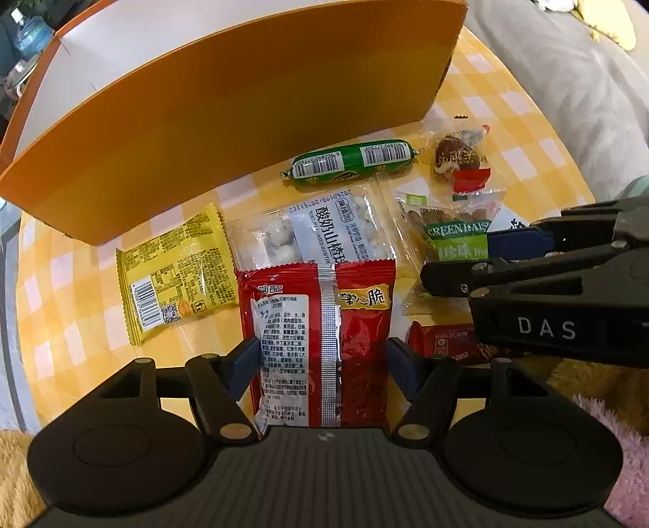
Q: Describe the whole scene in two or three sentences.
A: Several wrapped snacks in red, yellow, green and clear packaging lie on a yellow and white checkered cloth. An open orange box with a white inside sits behind them. A black gripper reaches in from the bottom, and another black device marked DAS comes in from the right.
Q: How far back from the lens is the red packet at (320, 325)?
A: 14.6 cm.
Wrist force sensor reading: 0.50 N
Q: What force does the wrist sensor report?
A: The wrist sensor reports a force of 0.50 N.
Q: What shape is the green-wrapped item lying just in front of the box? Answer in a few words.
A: A long, thin cylinder
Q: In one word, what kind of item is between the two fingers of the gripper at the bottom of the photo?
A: Packet
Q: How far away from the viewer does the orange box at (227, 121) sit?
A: 14.6 cm.
